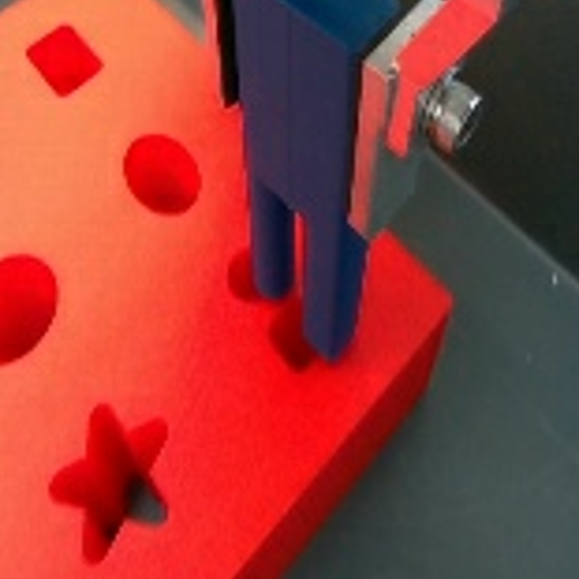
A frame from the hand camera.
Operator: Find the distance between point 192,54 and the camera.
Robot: Point 192,54 lies at roughly 26.2 cm from the camera.
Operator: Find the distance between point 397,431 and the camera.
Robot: Point 397,431 lies at roughly 23.8 cm from the camera.
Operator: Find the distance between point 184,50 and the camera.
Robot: Point 184,50 lies at roughly 26.2 cm from the camera.
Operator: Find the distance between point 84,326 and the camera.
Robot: Point 84,326 lies at roughly 20.2 cm from the camera.
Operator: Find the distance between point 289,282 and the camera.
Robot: Point 289,282 lies at roughly 20.0 cm from the camera.
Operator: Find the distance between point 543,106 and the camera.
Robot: Point 543,106 lies at roughly 24.8 cm from the camera.
